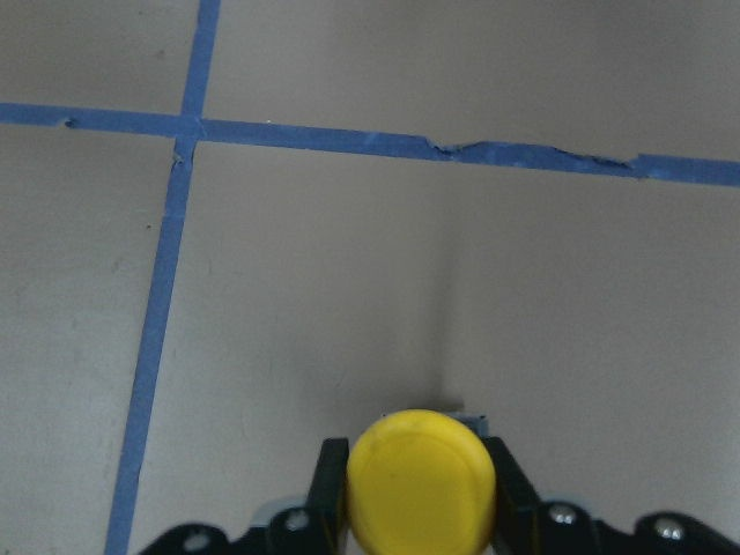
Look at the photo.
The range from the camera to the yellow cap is 13 centimeters.
